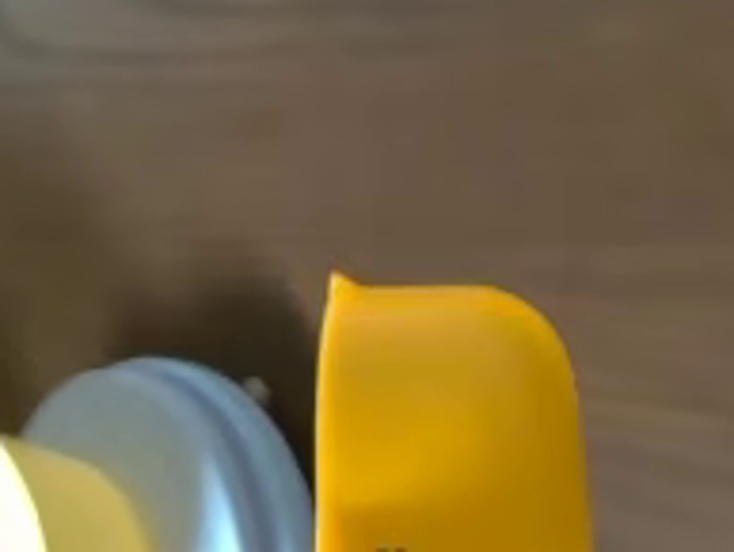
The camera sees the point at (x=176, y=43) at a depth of 0.457 meters.
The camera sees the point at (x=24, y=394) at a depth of 0.500 meters.
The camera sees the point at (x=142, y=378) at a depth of 0.385 meters.
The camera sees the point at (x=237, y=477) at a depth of 0.353 meters.
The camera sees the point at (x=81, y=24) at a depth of 0.507 meters.
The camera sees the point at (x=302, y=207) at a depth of 0.397 meters.
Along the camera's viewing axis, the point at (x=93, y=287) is 0.474 meters out.
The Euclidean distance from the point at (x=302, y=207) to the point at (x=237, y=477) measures 0.093 meters.
